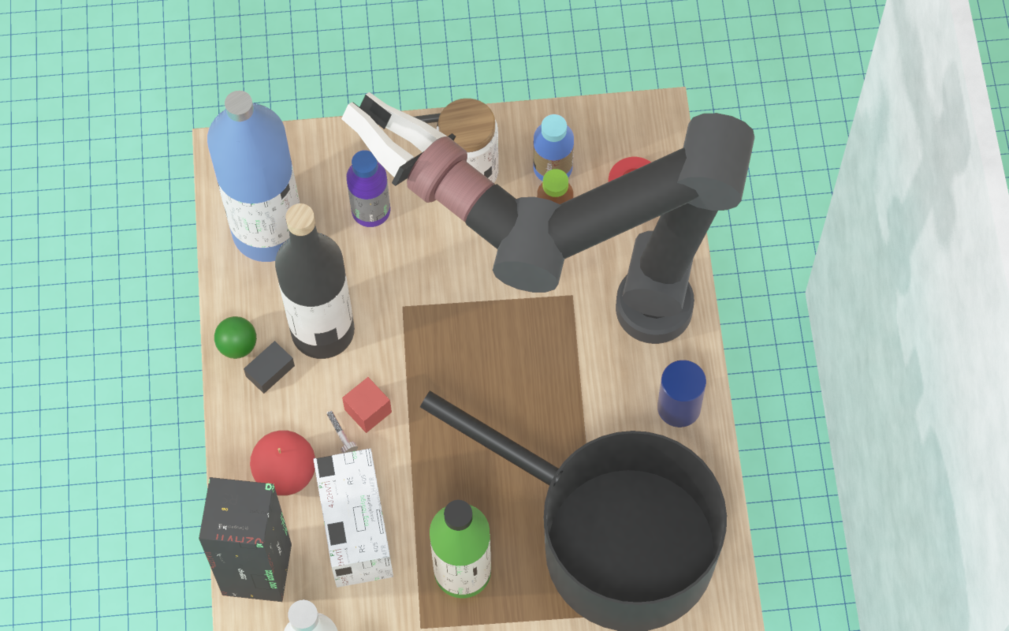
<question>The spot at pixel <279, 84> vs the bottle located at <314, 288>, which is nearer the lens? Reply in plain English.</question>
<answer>The bottle located at <314, 288>, I think.</answer>
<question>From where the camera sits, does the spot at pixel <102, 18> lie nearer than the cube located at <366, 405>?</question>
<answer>no</answer>
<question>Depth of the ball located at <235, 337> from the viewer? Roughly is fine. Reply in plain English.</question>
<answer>The ball located at <235, 337> sits about 2.6 metres away.</answer>
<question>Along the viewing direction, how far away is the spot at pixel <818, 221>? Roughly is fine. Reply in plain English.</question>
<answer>I'd estimate 3.5 metres.</answer>
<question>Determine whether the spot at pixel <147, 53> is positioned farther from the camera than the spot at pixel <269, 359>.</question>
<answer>yes</answer>
